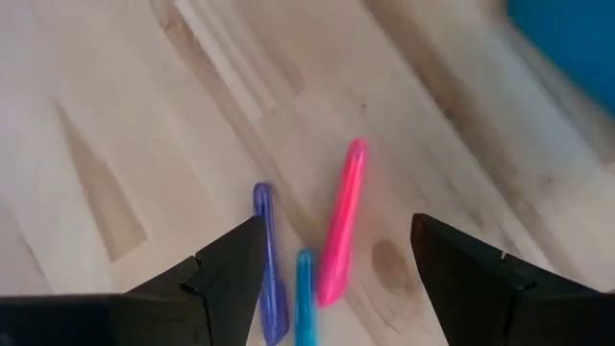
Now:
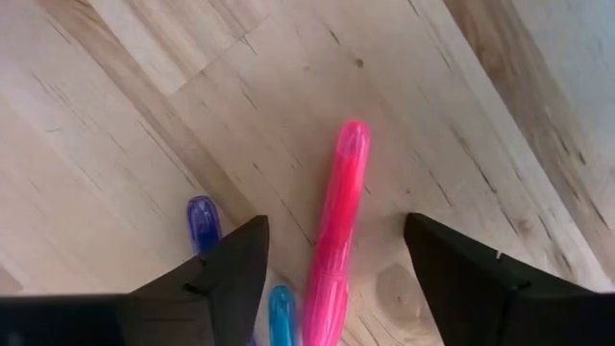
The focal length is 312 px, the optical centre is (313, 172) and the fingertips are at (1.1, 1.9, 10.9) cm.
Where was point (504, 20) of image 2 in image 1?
[452, 84]
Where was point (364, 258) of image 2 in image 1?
[362, 233]
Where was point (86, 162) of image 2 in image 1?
[199, 158]
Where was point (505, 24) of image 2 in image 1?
[453, 86]
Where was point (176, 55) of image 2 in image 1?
[260, 100]
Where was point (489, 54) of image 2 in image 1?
[443, 103]
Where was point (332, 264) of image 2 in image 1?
[340, 244]
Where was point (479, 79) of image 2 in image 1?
[438, 115]
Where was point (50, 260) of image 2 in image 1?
[166, 221]
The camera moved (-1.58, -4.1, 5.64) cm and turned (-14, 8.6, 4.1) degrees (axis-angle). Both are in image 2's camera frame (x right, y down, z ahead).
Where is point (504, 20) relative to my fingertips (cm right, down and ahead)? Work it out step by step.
In image 1: (452, 84)
Lens distortion: small
Corrected for the turn = (452, 84) rotated by (14, -8.6, -4.1) degrees = (401, -8)
Shift in x = 401 - 504 = -103 px
Pixels from centre = 401 - 313 = 88 px
Depth = (focal length * move right - pixels from centre * move ahead) / shift = (312 * (-1.58) - 88 * 5.64) / (-103) = (-492.96 - 496.32) / (-103) = -989.28 / (-103) = 9.6 cm
Right of the camera = (x - centre x) * depth / focal length = (504 - 313) * 9.6 / 312 = 5.9 cm
Down from the camera = (y - centre y) * depth / focal length = (20 - 172) * 9.6 / 312 = -4.7 cm
From the fingertips = (right, down, depth) - fingertips = (5.9, -4.7, 9.6) - (1.1, 1.9, 10.9) = (4.8, -6.6, -1.3) cm
Would closing now pinch that exact spot? no
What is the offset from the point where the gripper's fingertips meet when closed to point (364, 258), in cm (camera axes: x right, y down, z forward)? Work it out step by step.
In image 1: (362, 233)
Lens distortion: small
Corrected for the turn = (362, 233) rotated by (14, -8.6, -4.1) degrees = (316, 154)
Shift in y = 154 - 258 = -104 px
Pixels from centre = 154 - 172 = -18 px
Depth = (focal length * move down - pixels from centre * move ahead) / shift = (312 * (-4.1) - (-18) * 5.64) / (-104) = (-1279.2 - (-101.52)) / (-104) = -1177.68 / (-104) = 11.3 cm
Right of the camera = (x - centre x) * depth / focal length = (364 - 313) * 11.3 / 312 = 1.8 cm
Down from the camera = (y - centre y) * depth / focal length = (258 - 172) * 11.3 / 312 = 3.1 cm
From the fingertips = (right, down, depth) - fingertips = (1.8, 3.1, 11.3) - (1.1, 1.9, 10.9) = (0.7, 1.2, 0.4) cm
Would closing now pinch that exact spot? maybe
